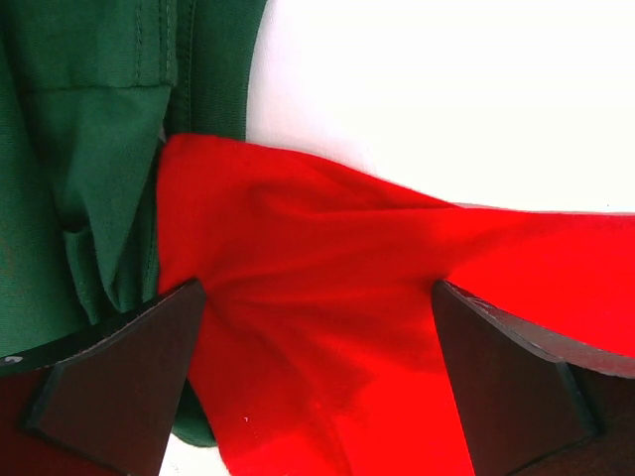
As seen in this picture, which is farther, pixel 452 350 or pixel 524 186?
pixel 524 186

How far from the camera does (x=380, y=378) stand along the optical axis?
0.152 meters

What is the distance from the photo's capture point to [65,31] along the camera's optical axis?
122 millimetres

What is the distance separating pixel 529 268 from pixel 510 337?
0.211ft

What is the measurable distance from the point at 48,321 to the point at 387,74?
14.5 cm

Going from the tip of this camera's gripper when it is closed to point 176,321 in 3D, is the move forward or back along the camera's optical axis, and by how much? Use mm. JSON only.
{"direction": "back", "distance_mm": 27}

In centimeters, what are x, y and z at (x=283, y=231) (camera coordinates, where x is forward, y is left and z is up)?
(13.8, 1.3, 0.5)

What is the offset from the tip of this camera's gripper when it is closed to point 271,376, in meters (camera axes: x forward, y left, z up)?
(0.004, 0.017, -0.035)

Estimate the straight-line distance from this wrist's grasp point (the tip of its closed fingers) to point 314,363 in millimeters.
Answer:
29

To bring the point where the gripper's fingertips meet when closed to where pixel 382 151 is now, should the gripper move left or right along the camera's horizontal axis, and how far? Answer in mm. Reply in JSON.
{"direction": "right", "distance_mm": 26}

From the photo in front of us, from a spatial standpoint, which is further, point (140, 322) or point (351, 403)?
point (351, 403)

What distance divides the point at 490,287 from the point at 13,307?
164 millimetres

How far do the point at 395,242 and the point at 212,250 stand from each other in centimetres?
6.5

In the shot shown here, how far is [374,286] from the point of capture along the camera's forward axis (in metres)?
0.144

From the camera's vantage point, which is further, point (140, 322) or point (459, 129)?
point (459, 129)

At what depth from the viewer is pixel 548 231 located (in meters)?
0.140

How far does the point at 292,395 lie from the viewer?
15.4 cm

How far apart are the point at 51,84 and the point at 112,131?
0.033 m

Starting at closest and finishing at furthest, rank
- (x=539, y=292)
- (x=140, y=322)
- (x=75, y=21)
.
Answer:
(x=140, y=322)
(x=75, y=21)
(x=539, y=292)

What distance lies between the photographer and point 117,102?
12.0 centimetres

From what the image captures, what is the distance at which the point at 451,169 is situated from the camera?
0.488 ft

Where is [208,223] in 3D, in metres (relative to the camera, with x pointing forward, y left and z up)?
(0.136, 0.039, 0.007)

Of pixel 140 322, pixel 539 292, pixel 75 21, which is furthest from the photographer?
pixel 539 292

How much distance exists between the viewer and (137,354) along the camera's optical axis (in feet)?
0.318

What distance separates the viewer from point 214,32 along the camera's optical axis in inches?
5.13

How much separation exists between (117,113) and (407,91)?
3.89 inches

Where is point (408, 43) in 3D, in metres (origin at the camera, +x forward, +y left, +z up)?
(0.138, -0.032, 0.072)
